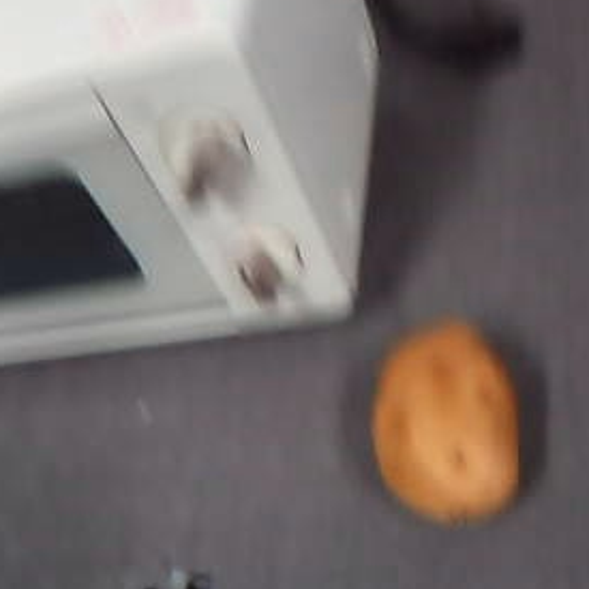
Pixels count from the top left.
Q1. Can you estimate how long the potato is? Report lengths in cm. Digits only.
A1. 8.9

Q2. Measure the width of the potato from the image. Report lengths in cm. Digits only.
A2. 6.0

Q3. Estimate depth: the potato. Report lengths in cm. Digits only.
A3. 40.8

